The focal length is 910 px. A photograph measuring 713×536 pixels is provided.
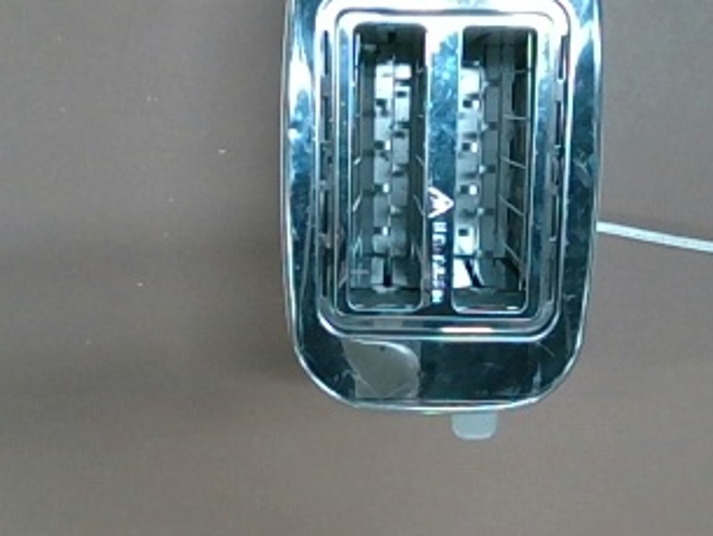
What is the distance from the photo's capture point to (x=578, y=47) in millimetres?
428

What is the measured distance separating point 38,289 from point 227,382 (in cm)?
14.7

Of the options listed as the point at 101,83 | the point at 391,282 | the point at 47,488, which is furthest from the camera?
the point at 47,488

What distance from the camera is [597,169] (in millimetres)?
440

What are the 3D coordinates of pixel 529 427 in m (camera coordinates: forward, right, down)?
(0.644, 0.124, 0.113)

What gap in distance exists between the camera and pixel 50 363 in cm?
64.9

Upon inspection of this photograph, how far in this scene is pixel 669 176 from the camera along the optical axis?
60.8 cm

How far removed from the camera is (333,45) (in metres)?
0.430

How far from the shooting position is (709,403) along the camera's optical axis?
635mm

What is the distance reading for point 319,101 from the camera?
17.13 inches

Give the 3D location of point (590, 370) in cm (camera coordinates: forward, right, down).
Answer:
(63.5, 16.5, 7.2)

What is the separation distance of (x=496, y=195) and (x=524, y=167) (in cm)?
5.3

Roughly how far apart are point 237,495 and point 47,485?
0.452ft

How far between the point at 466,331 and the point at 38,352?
0.341 metres

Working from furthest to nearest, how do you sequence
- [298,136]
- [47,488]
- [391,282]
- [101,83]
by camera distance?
[47,488] > [101,83] > [391,282] > [298,136]

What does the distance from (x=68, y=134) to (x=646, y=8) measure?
0.397 meters

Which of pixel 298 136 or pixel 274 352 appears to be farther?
pixel 274 352

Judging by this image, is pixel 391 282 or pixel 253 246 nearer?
pixel 391 282

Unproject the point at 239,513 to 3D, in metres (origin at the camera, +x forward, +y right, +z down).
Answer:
(0.664, -0.084, 0.178)

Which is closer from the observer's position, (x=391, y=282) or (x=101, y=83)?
(x=391, y=282)

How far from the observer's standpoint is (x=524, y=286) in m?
0.460

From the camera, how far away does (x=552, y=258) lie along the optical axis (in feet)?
1.480

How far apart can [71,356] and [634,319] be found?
1.303ft
